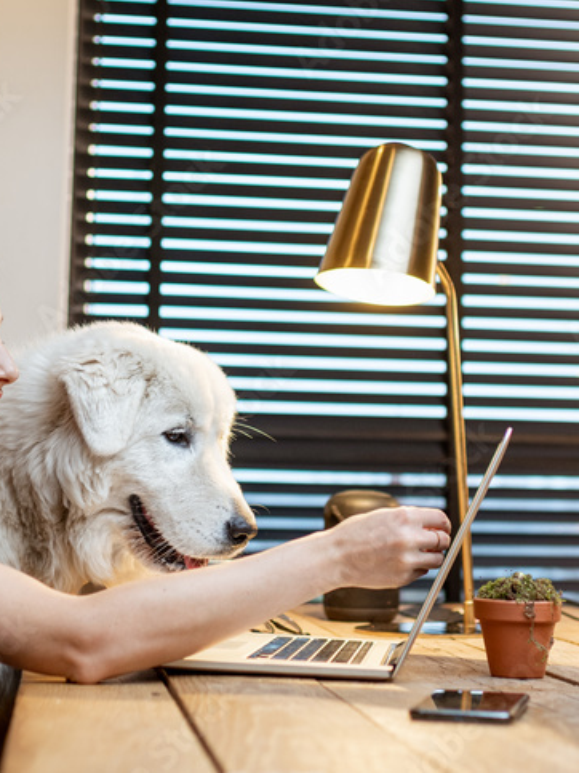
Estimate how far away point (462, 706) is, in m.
1.14
